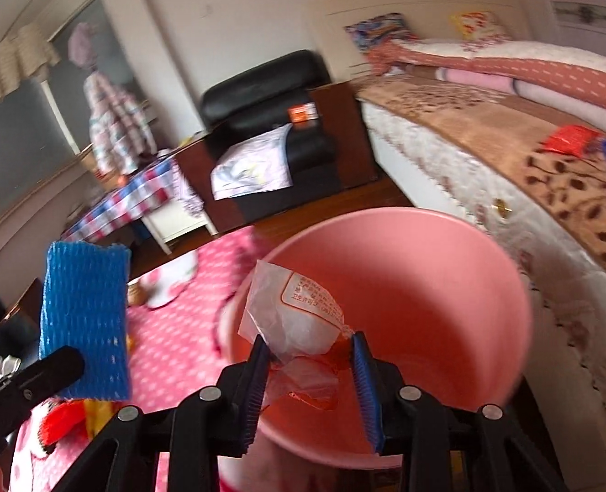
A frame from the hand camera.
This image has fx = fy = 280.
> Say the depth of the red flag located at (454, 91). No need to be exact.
There isn't a red flag in this view.
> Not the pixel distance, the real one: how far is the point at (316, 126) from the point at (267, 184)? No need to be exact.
0.38 meters
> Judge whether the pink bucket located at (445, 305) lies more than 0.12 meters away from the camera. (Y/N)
Y
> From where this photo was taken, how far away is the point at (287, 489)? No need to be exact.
0.15 meters
